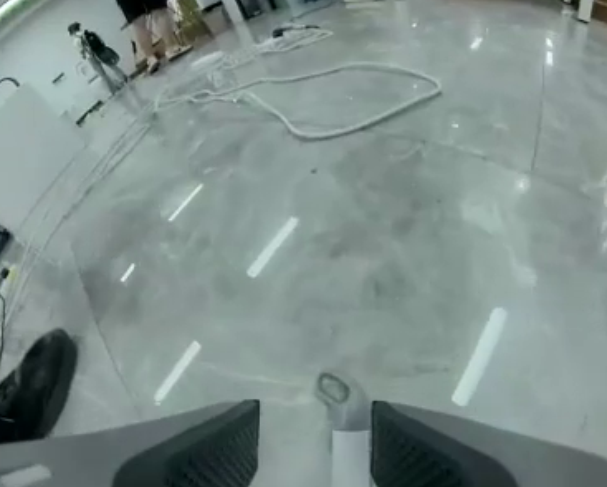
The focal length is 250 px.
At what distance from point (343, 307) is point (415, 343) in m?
0.061

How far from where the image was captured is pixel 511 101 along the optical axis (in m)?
0.274

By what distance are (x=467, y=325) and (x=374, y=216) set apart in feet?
0.405

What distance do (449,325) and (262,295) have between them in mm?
153

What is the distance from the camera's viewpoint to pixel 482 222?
0.188m

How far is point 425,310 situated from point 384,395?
6.7 centimetres

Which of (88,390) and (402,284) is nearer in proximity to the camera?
(402,284)

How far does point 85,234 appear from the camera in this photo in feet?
1.495

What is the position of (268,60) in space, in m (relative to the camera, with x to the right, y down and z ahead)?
(-0.108, -0.566, 0.700)

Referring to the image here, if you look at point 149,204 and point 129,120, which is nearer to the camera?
point 149,204

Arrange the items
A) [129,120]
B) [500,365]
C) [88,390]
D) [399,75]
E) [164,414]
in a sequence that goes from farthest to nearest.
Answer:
[129,120], [399,75], [88,390], [164,414], [500,365]

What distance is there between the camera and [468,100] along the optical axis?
0.297 meters

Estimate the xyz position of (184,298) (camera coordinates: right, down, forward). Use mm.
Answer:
(-126, 56, 245)

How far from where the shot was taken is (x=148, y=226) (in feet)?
1.168

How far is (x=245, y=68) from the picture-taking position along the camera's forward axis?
727mm

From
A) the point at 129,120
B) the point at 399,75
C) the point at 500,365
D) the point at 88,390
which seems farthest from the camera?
the point at 129,120

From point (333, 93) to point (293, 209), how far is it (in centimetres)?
27.1

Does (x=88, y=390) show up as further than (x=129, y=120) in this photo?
No

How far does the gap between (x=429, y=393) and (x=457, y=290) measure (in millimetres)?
77

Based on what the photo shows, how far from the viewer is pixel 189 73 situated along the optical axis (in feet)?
3.700

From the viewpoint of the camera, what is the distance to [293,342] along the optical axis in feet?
0.597

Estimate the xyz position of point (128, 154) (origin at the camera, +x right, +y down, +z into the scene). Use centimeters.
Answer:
(-50.6, -27.0, 64.2)

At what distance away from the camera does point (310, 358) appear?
0.170 metres
